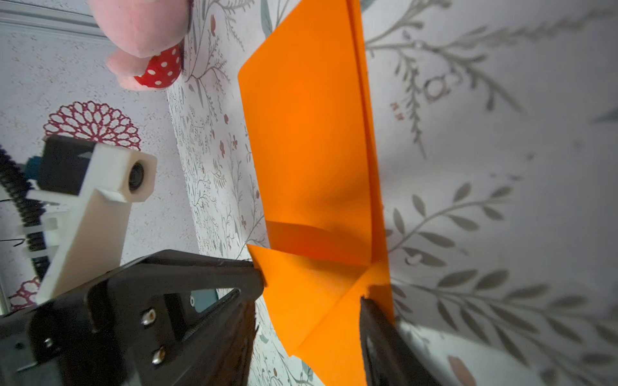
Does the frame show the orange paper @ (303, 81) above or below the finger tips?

above

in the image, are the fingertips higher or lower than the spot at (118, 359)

higher

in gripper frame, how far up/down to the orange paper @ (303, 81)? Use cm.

8.4 centimetres up

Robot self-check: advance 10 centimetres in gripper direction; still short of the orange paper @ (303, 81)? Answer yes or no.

no

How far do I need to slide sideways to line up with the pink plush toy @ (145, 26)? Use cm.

15.3 centimetres to the left

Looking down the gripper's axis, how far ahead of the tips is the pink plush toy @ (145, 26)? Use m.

0.191 metres

